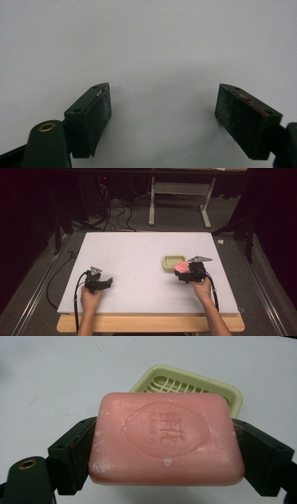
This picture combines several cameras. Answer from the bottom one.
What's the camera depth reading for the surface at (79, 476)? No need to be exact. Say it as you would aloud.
seven centimetres

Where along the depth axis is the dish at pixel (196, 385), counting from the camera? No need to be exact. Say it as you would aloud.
twenty centimetres

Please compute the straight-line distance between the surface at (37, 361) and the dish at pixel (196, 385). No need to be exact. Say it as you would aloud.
thirty centimetres

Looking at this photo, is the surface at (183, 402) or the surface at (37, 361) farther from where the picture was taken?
the surface at (37, 361)

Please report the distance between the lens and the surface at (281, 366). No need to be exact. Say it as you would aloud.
twenty-four centimetres

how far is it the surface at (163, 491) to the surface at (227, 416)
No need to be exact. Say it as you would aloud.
ten centimetres

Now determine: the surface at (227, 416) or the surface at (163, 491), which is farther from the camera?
the surface at (163, 491)

